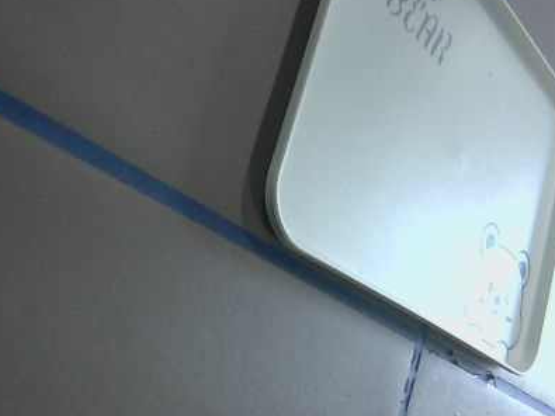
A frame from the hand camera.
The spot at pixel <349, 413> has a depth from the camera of 15.8 inches.
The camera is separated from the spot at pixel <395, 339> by 17.2 inches.
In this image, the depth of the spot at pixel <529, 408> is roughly 23.2 inches.
